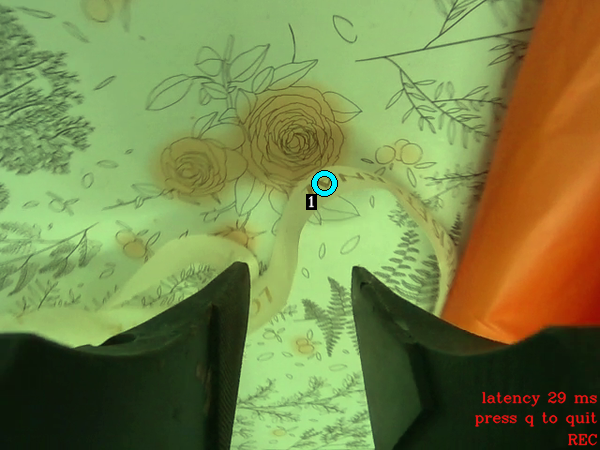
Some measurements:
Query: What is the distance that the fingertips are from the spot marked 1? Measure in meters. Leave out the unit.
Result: 0.04
